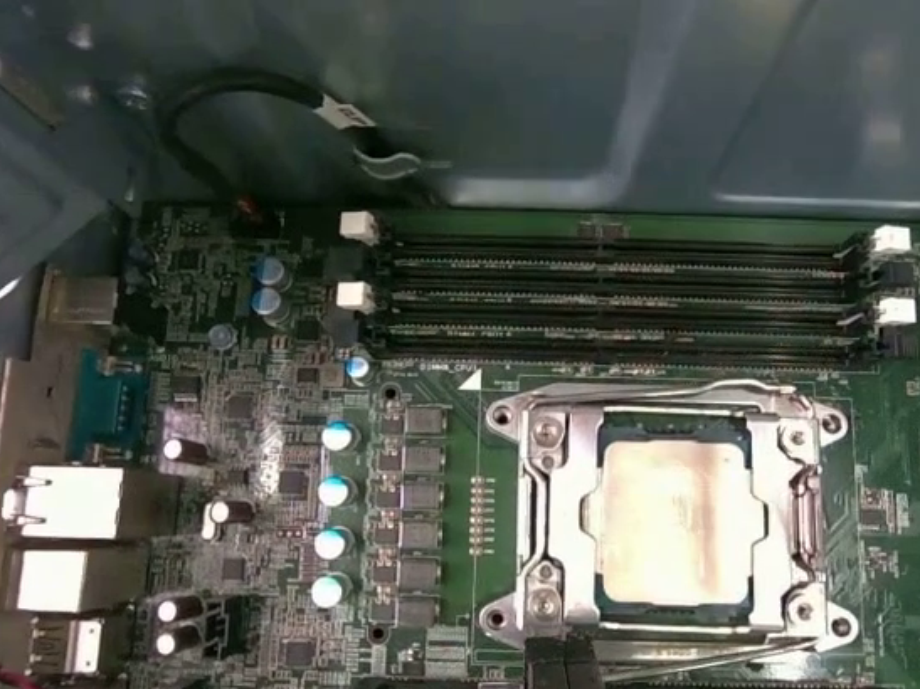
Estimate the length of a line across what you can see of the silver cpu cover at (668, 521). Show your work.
Physical size: about 8.2 cm
Edges: (518, 524), (821, 518)
Size in the image = sqrt((821 - 518)^2 + (524 - 518)^2) = 303 px
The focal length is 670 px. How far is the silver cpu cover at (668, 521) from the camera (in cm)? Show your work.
Depth = focal length * physical size / size in the image = 670 * 8.2 / 303 = 18.1 cm
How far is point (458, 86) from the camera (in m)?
0.150
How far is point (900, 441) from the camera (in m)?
0.190
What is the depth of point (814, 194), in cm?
19.0
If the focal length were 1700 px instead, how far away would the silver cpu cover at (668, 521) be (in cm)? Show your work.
Depth = focal length * physical size / size in the image = 1700 * 8.2 / 303 = 46.0 cm
